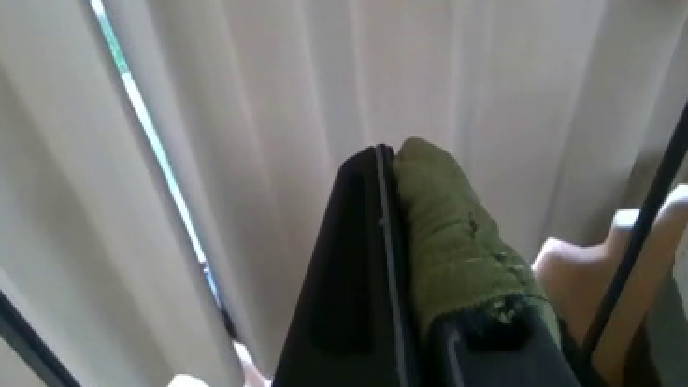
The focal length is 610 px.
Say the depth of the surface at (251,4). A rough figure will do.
It's 64 centimetres away.
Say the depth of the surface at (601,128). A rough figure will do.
It's 99 centimetres away.
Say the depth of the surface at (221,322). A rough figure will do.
It's 99 centimetres away.
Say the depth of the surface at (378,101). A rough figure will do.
It's 80 centimetres away.
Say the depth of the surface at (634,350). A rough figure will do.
It's 107 centimetres away.
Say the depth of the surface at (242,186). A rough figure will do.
It's 82 centimetres away.
